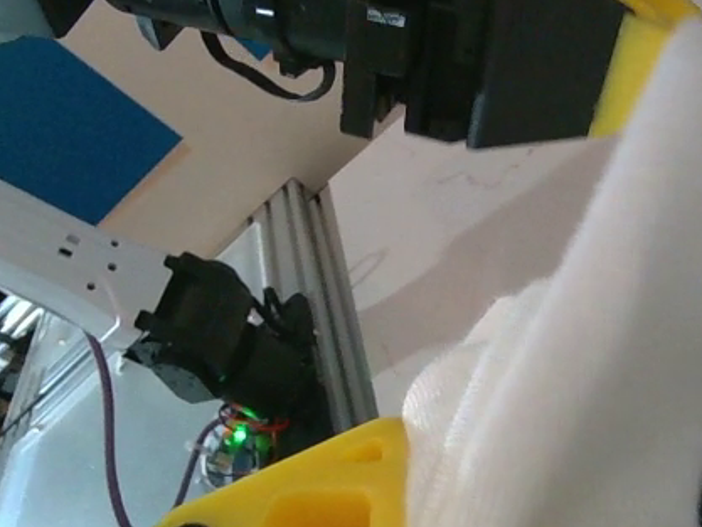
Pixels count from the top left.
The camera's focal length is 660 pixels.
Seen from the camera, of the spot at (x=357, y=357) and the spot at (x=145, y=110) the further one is the spot at (x=145, y=110).
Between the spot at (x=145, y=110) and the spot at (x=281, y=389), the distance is 36.5 centimetres.
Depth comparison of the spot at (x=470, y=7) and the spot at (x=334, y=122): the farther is the spot at (x=334, y=122).
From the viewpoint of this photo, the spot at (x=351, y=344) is 54.4 centimetres away.
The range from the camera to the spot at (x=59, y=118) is 71.0 centimetres.
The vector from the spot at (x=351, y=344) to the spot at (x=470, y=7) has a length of 39.9 centimetres.
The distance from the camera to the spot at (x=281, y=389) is 52.2 centimetres.
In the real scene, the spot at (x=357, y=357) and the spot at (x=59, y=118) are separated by 42.4 centimetres, point to point.
